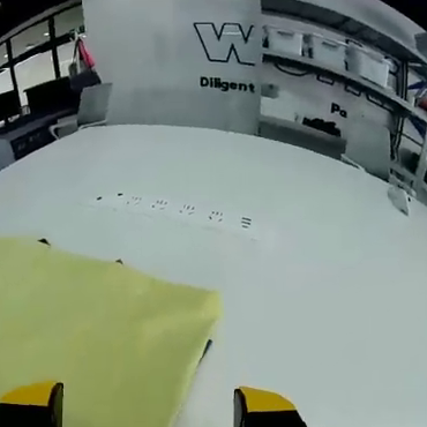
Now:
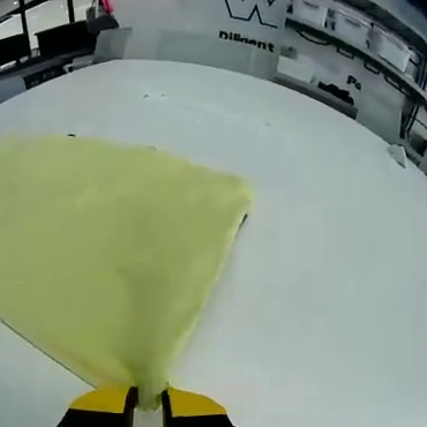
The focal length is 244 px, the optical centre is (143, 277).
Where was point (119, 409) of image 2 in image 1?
on the gripper
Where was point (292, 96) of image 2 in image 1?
[279, 152]
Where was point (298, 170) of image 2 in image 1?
[279, 315]
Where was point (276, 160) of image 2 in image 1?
[250, 307]
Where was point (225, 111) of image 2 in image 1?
[194, 212]
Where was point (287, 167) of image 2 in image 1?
[265, 317]
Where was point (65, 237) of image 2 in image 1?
out of view
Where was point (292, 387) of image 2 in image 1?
out of view
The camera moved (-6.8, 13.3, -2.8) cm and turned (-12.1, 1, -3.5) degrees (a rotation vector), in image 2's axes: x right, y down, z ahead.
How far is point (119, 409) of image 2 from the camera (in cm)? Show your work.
In image 1: it moves with the camera, so can't triangulate
Estimated depth ≈ 8.3 cm
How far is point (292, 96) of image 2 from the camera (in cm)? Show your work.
In image 1: (279, 152)
Lens distortion: too large to triangulate
Estimated depth ≈ 49.0 cm
